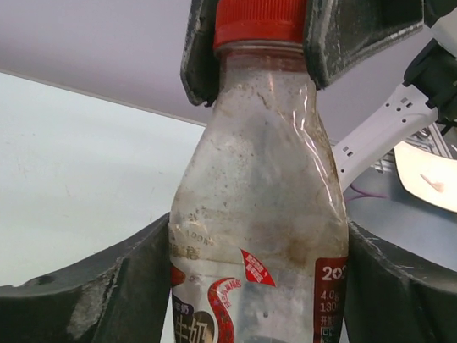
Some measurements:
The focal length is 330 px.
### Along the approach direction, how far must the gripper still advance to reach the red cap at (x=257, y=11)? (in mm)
27

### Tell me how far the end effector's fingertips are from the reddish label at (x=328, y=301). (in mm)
53

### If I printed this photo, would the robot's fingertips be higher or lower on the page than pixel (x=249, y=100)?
lower

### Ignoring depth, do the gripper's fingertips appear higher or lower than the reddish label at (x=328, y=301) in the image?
higher

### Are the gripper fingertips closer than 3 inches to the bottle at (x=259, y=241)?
yes

